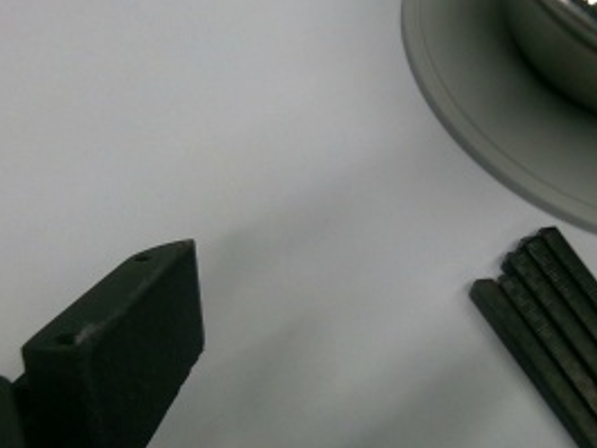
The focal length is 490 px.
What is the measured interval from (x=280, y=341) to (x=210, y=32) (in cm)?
10.2

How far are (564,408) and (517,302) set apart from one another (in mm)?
27

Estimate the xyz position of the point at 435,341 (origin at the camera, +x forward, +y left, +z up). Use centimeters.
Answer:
(12.0, -3.5, -3.0)

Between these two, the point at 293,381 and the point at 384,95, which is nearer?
the point at 293,381

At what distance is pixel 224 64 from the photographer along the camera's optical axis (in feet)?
0.52

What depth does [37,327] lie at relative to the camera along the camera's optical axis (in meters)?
0.12

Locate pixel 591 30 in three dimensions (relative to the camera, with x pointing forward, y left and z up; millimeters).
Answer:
(100, -64, 43)

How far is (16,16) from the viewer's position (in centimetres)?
16.5

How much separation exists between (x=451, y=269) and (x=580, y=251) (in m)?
0.04

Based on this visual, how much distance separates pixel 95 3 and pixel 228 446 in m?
0.14

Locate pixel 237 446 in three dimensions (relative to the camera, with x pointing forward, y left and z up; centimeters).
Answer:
(11.2, 1.3, -5.0)

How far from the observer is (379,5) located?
16.8 centimetres

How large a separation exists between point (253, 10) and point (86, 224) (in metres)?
0.09

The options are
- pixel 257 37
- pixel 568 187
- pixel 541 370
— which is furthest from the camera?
pixel 257 37

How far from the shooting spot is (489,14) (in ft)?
0.52

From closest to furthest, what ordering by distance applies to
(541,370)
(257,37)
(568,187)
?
1. (541,370)
2. (568,187)
3. (257,37)

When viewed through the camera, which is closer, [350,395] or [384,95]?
[350,395]

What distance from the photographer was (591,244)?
13.1 centimetres

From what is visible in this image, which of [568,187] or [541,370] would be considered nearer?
[541,370]

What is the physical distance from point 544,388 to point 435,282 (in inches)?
1.46

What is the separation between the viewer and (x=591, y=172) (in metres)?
0.14

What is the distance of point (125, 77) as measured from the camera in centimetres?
15.5

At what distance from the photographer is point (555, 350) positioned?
0.12 metres
